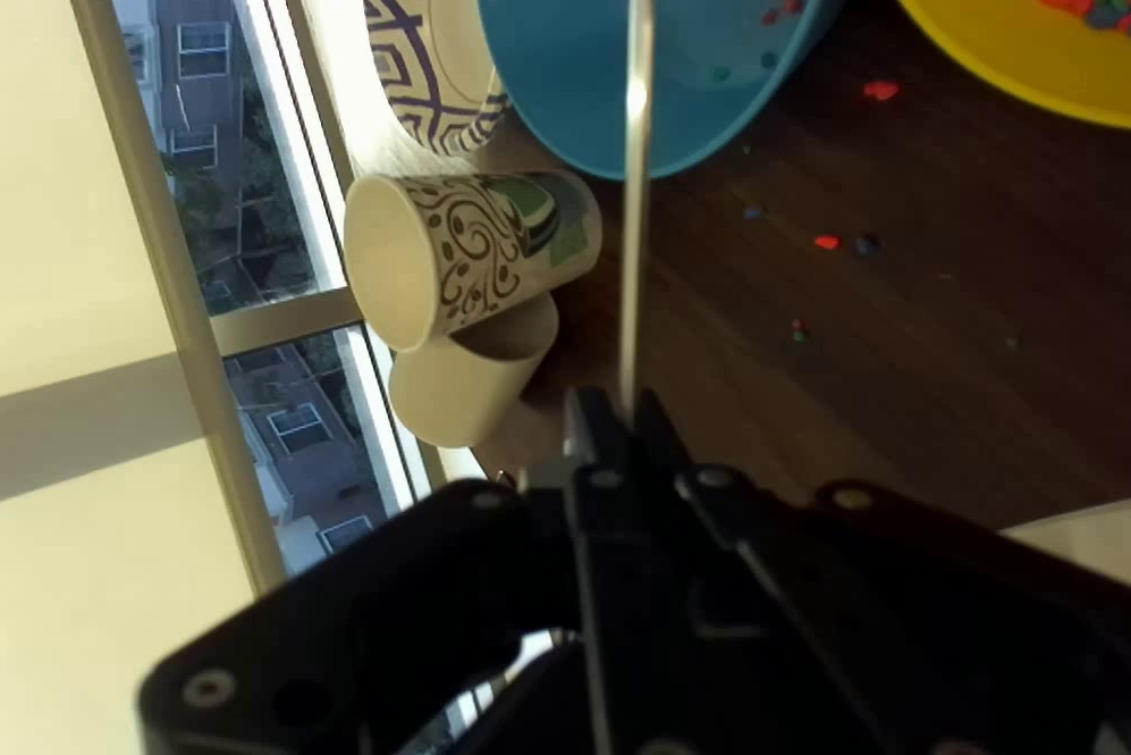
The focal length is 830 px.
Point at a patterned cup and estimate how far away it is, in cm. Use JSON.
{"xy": [464, 242], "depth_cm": 37.1}
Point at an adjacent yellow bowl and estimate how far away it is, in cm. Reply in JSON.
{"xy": [1089, 72], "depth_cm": 19.7}
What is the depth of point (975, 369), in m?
0.291
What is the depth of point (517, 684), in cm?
9.0
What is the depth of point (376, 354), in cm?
100.7
